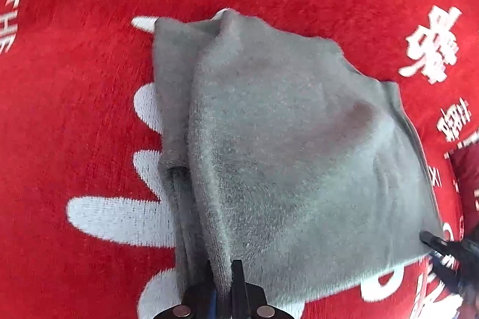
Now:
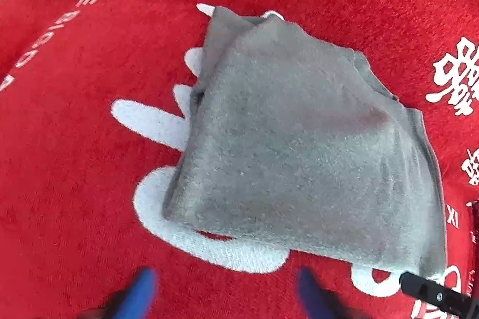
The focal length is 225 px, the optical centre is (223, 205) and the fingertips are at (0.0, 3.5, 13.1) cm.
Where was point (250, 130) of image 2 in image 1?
[248, 191]
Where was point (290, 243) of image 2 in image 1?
[308, 296]
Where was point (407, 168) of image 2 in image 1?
[394, 154]
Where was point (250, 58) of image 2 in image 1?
[225, 86]
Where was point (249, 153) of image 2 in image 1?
[253, 219]
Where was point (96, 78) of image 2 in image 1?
[34, 169]
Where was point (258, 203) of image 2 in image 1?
[271, 268]
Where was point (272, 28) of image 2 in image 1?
[233, 33]
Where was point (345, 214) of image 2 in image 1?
[352, 237]
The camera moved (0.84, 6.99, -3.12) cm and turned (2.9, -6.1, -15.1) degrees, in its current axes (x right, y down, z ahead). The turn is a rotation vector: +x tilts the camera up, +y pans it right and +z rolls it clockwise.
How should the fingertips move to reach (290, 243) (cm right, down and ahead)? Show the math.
Match in image 1: (308, 296)
Lens distortion: too large to triangulate
Depth ≈ 16.5 cm
Right of the camera ≈ 5.1 cm
Down from the camera ≈ 2.9 cm
Offset = (right, down, depth) − fingertips = (5.1, 2.9, 16.5) − (0.0, 3.5, 13.1) = (5.1, -0.6, 3.4) cm
Between the fingers? no
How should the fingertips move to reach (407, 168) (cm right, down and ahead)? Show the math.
Match in image 1: (394, 154)
Lens distortion: too large to triangulate
Depth ≈ 20.1 cm
Right of the camera ≈ 22.3 cm
Down from the camera ≈ -4.5 cm
Offset = (right, down, depth) − fingertips = (22.3, -4.5, 20.1) − (0.0, 3.5, 13.1) = (22.3, -8.0, 7.0) cm
Between the fingers? no
